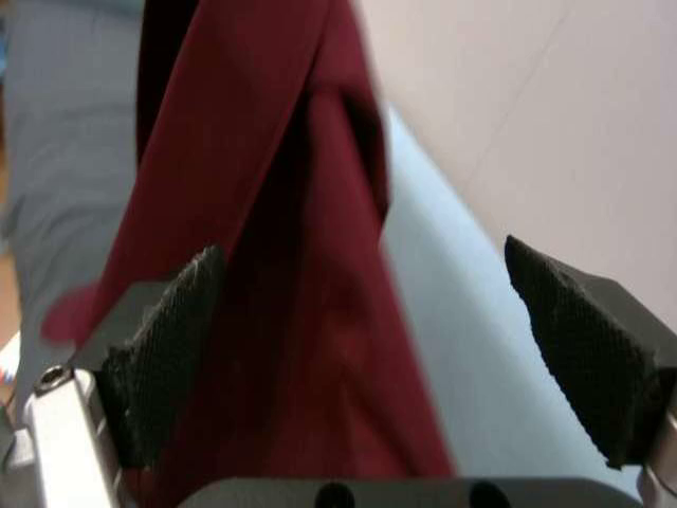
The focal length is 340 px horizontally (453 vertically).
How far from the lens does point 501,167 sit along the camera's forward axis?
2.072 ft

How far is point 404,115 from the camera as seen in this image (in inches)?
31.18

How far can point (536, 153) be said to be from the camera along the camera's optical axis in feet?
1.905

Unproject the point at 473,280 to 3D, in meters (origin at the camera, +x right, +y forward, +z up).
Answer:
(0.235, 0.585, -0.032)

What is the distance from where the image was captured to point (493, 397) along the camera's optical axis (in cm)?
55.7

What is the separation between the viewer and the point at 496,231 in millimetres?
656

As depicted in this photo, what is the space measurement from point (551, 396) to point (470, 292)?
162 mm

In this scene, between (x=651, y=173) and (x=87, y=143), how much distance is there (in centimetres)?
109.0

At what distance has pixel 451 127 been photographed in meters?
0.702

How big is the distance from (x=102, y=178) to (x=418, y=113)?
0.726m

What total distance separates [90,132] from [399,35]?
29.93 inches

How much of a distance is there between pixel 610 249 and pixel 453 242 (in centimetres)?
22.7

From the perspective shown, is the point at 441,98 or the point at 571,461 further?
the point at 441,98

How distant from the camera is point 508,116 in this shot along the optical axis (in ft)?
2.005

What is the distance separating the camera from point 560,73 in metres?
0.538

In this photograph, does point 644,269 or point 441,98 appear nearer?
point 644,269

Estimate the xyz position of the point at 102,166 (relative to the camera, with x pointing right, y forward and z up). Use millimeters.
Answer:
(-545, 806, 157)

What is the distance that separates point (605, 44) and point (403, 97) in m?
0.379

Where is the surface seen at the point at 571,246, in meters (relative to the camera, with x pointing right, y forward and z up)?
(0.385, 0.558, 0.012)

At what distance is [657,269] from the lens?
0.475 metres
